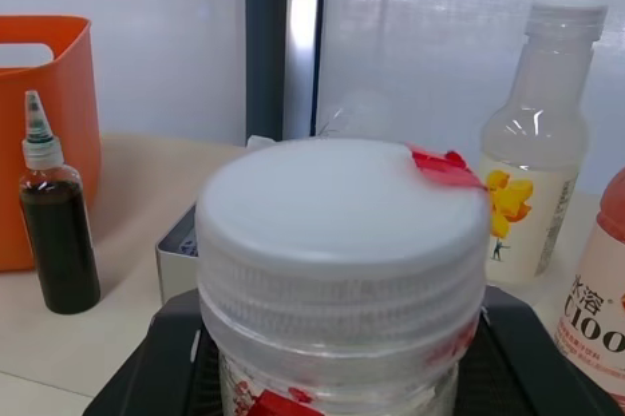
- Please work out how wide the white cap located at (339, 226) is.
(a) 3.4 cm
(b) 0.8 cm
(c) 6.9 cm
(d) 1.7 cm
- a
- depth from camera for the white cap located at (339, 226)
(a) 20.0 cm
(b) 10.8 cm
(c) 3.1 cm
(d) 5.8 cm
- d
